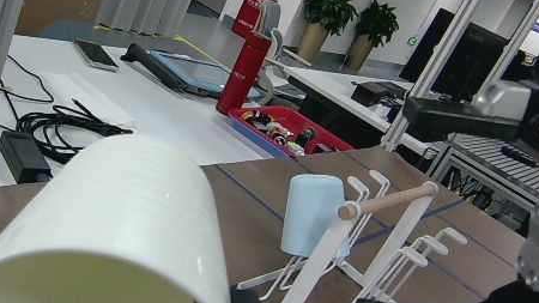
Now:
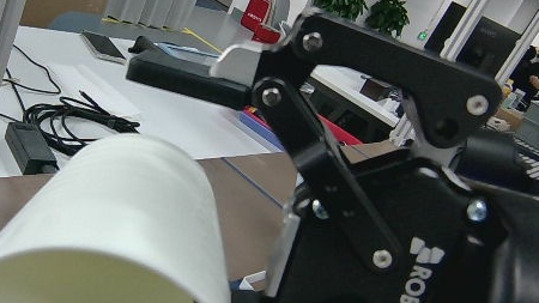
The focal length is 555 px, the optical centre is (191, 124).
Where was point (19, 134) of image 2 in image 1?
[13, 143]
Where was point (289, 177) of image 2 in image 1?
[282, 184]
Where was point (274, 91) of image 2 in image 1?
moved
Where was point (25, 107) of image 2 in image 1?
[18, 115]
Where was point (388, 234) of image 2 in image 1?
moved
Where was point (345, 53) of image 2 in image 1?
moved
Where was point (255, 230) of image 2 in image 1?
[250, 236]
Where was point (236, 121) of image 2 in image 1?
[229, 128]
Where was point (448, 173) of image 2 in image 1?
moved
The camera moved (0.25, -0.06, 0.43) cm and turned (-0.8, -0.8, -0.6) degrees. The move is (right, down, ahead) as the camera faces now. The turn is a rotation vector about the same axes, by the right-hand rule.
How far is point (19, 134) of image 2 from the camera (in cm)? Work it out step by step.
Match in image 1: (13, 143)
Lens distortion: small
Without the rotation = (13, 143) rotated by (0.8, 0.8, 0.6) degrees = (21, 133)
Shift in x = 21 - 19 = 2 px, too small to triangulate
Depth by eye: about 83.9 cm
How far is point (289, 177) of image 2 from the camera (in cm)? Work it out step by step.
Match in image 1: (282, 184)
Lens distortion: small
Without the rotation = (282, 184) rotated by (0.8, 0.8, 0.6) degrees = (289, 177)
Shift in x = 289 - 289 = 0 px, too small to triangulate
Depth by eye: about 98.4 cm
